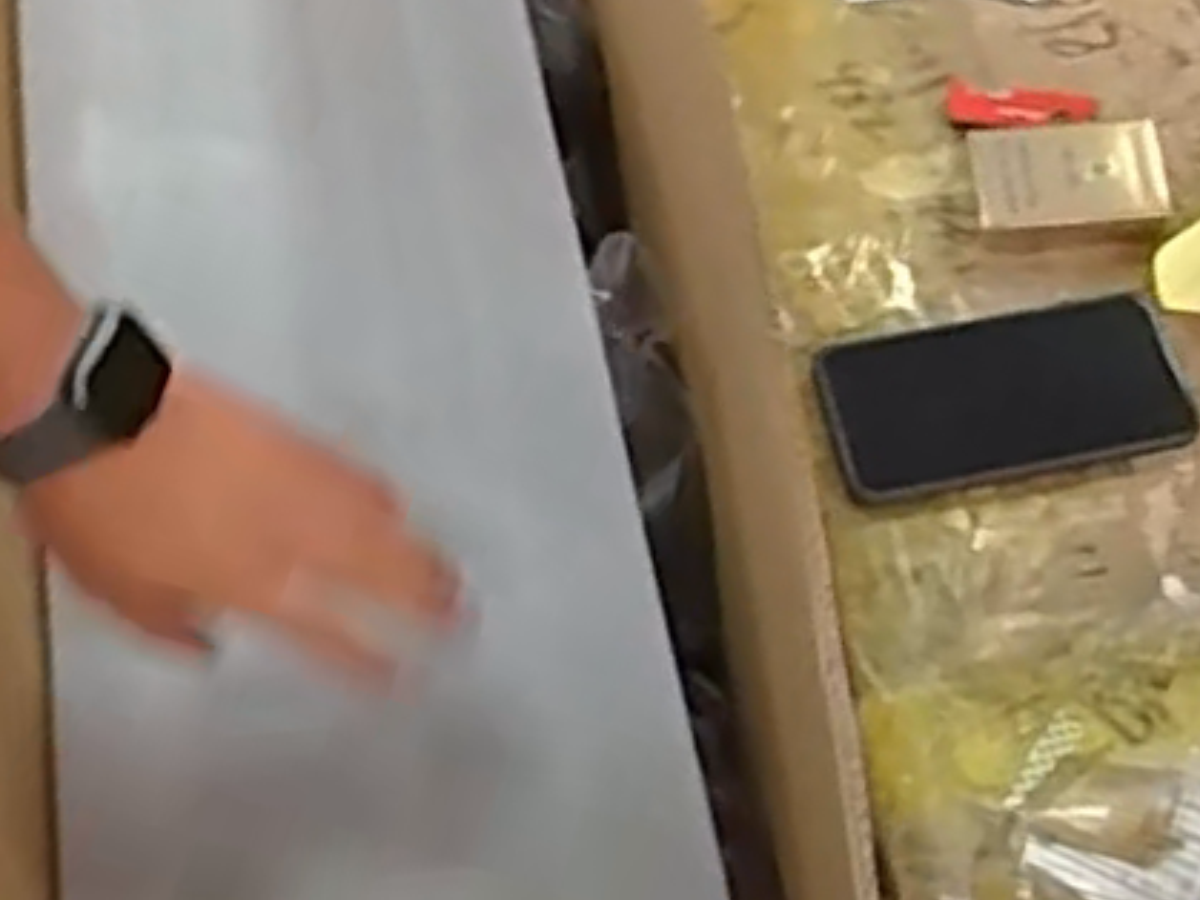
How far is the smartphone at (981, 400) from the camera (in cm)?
73.2
